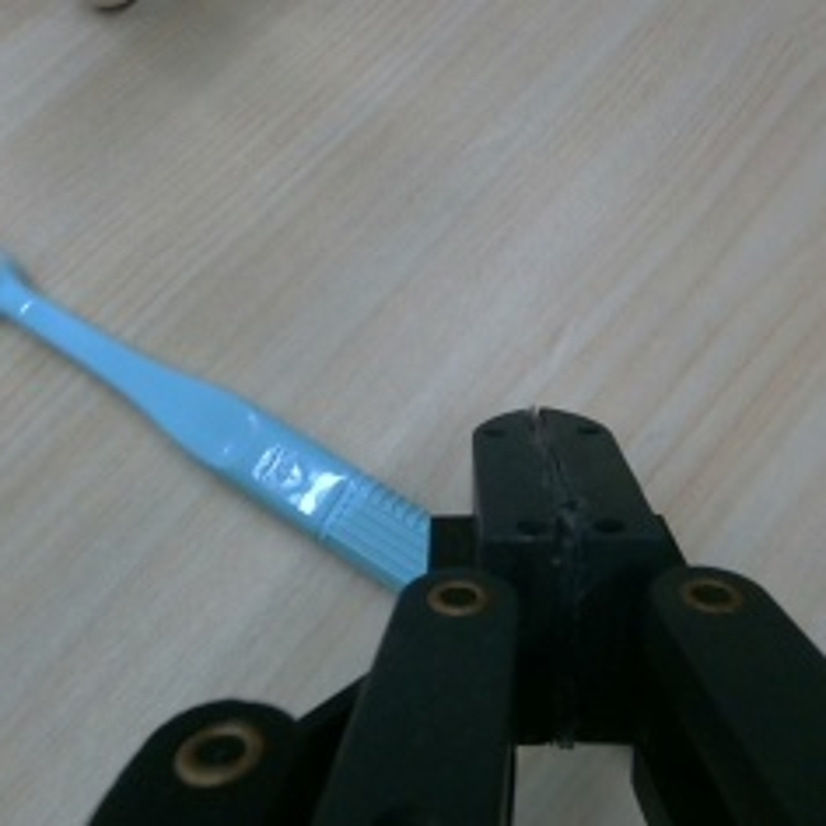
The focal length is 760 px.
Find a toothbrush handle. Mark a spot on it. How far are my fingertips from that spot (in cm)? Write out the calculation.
Where the fingertips would meet: at (541, 471), depth ≈ 11.4 cm
Toothbrush handle: at (260, 456), depth ≈ 12.3 cm
Ahead = object depth - fingertip depth = 12.3 - 11.4 = 0.9 cm
Right of the fingertips ≈ -4.4 cm
Down from the fingertips ≈ -0.2 cm
Straight-line distance = √(ahead² + right² + down²) = √(0.9² + (-4.4)² + (-0.2)²) = 4.5 cm
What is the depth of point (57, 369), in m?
0.130
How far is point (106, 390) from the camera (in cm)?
12.9
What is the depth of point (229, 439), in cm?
12.4
